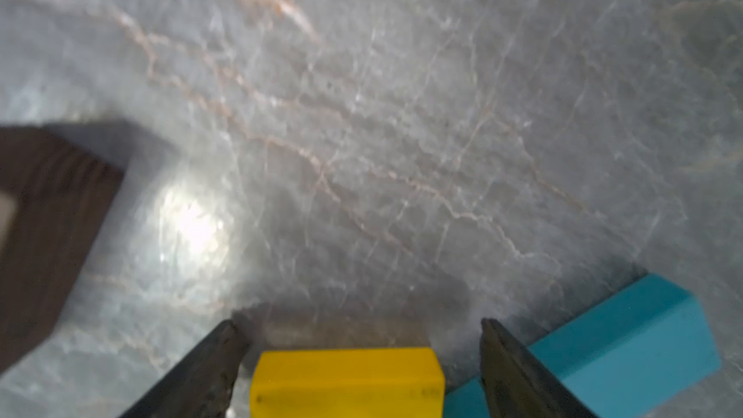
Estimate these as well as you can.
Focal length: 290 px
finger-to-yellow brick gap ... 1.3 cm
